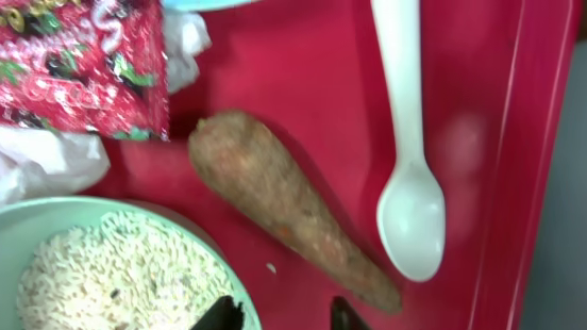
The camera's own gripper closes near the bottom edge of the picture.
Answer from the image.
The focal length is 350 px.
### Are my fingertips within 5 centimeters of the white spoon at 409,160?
No

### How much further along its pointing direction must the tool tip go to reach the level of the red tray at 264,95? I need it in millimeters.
81 millimeters

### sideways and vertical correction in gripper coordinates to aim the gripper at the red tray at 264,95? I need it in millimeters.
9 millimeters left, 44 millimeters up

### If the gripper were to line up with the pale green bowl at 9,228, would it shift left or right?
Left

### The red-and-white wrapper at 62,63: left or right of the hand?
Left

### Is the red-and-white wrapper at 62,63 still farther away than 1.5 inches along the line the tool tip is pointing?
Yes

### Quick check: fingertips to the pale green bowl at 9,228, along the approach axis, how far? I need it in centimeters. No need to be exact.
4 centimeters

